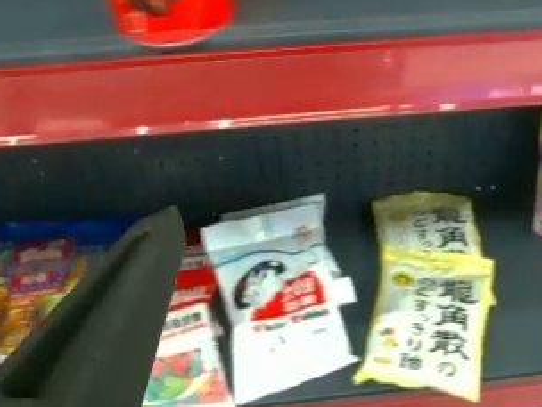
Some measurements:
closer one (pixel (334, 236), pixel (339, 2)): Pixel (339, 2).
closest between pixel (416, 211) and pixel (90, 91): Pixel (90, 91).
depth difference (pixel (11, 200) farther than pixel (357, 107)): 18.7 inches.
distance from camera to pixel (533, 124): 28.4 inches.
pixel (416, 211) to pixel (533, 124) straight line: 7.3 inches.
